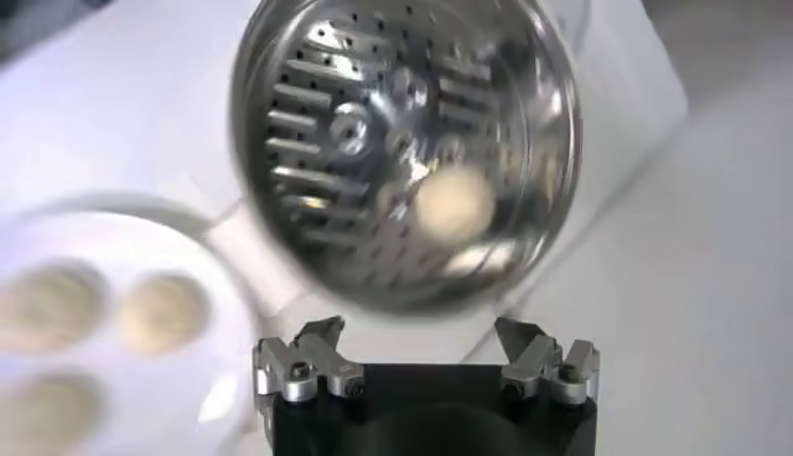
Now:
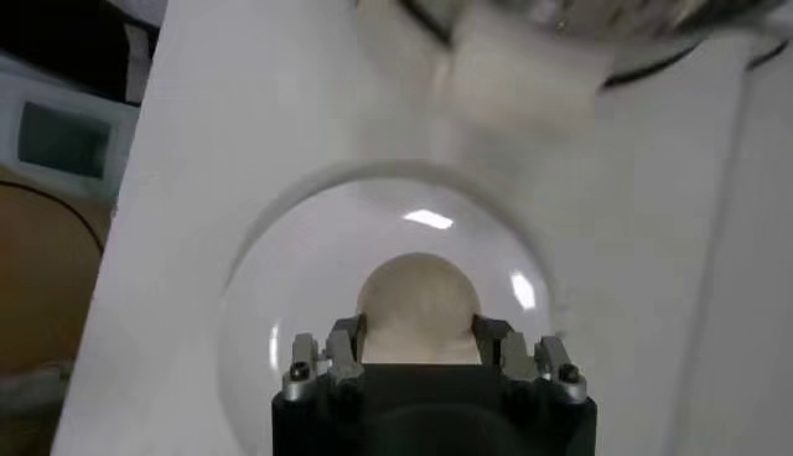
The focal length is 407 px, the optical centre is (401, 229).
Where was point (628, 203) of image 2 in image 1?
[444, 323]
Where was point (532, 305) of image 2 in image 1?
hidden
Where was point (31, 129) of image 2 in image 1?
out of view
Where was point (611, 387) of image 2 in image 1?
out of view
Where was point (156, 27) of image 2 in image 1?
out of view
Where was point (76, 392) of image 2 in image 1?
out of view
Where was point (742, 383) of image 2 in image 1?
out of view
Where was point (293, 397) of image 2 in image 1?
on the gripper
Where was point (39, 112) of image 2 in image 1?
out of view
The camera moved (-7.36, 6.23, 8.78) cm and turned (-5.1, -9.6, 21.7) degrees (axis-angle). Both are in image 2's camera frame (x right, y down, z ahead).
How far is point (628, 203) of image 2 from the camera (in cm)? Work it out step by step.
In image 1: (444, 323)
Lens distortion: small
With the camera's turn undone = (444, 323) rotated by (5.1, 9.6, -21.7) degrees = (538, 253)
Parallax in x = 538 - 628 = -90 px
Pixels from centre = 538 - 401 = 137 px
Depth = (focal length * move right - pixels from centre * move ahead) / parallax = (407 * (-7.36) - 137 * 8.78) / (-90) = (-2995.52 - 1202.86) / (-90) = -4198.38 / (-90) = 46.6 cm
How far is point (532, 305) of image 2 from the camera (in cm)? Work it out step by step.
In image 1: hidden, so can't triangulate
Depth: about 43.2 cm
